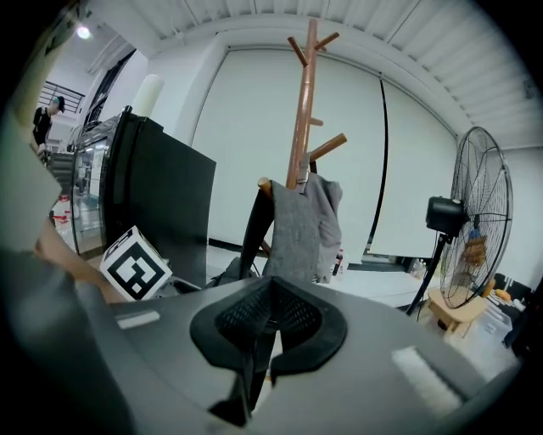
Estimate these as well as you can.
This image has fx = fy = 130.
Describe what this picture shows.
A fisheye view from a gripper shows a brown coat stand draped with grey cloth, with a large black cabinet-like unit and a cube with a black-and-white marker on the left, and a black fan on the right.
Is the point at (186, 193) nearer the camera than the point at (382, 200), or is it the reverse?
point at (186, 193)
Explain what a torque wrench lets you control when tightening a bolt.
How much turning force is applied
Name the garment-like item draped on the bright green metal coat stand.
The stand is brown, not green; grey cloth hangs on it.
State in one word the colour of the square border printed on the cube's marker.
Black
What's the distance from my viewpoint to the point at (301, 110)? Answer in inches. Just the number.
9.2
